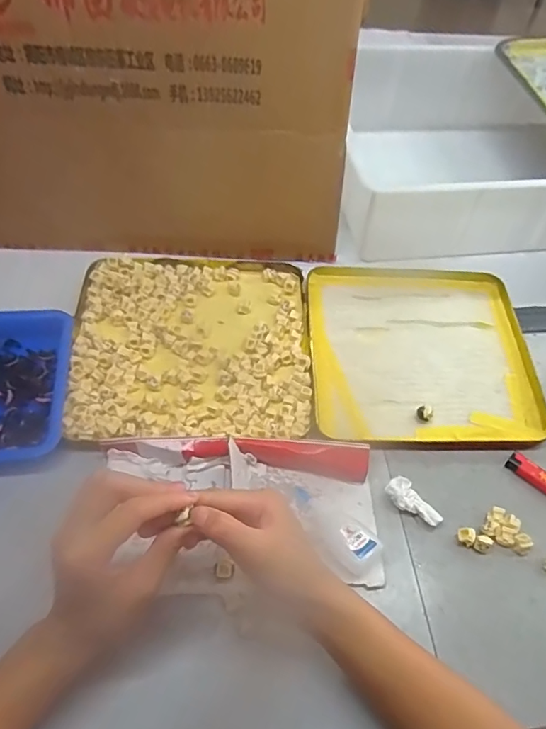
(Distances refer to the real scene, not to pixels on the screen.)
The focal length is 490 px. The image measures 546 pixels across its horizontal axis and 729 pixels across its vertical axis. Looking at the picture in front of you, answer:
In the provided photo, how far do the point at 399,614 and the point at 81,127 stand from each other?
0.55 metres

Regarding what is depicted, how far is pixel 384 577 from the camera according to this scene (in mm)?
377

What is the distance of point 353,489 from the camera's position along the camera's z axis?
0.43m

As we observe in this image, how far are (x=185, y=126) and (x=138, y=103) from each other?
0.05 meters

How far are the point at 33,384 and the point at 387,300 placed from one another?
38.4cm

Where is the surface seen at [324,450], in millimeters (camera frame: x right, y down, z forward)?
(47, 80, 430)

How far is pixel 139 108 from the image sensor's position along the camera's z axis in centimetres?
54.0

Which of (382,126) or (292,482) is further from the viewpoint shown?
(382,126)

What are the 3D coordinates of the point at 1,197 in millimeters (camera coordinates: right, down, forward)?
(-286, -169, 579)

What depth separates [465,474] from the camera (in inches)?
17.39

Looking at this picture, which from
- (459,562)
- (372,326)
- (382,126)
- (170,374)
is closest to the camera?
(459,562)

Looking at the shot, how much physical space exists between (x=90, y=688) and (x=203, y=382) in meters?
0.28

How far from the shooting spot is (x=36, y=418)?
0.46 metres

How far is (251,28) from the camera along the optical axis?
0.50 meters

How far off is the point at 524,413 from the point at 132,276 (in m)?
0.44

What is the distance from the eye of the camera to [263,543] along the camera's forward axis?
0.30 meters

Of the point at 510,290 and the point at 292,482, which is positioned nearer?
the point at 292,482

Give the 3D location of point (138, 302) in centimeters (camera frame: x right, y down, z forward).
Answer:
(-14.2, -6.0, 55.5)

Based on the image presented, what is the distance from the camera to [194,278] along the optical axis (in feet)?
1.90

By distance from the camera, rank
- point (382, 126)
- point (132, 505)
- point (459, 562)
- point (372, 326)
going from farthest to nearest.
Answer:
point (382, 126)
point (372, 326)
point (459, 562)
point (132, 505)

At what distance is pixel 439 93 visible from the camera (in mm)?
789

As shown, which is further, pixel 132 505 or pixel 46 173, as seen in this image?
pixel 46 173

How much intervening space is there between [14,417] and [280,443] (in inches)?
9.48
